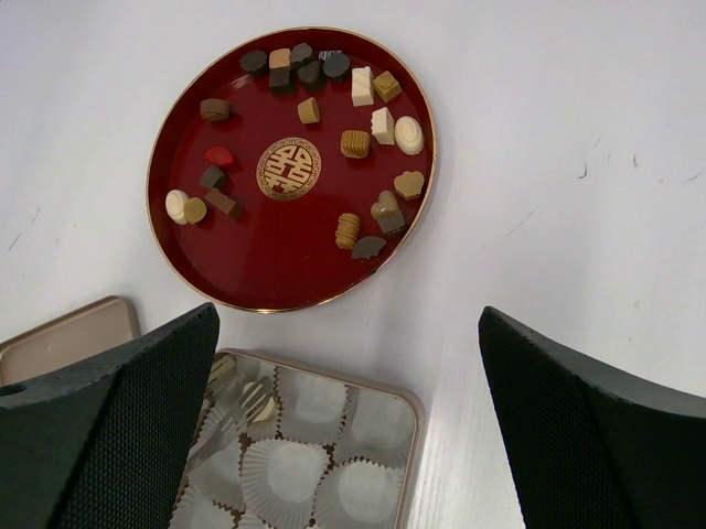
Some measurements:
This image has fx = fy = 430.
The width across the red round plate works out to 29.8 centimetres.
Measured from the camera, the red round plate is 41.8 centimetres away.
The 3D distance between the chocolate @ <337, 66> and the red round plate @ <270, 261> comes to 21.4 centimetres.
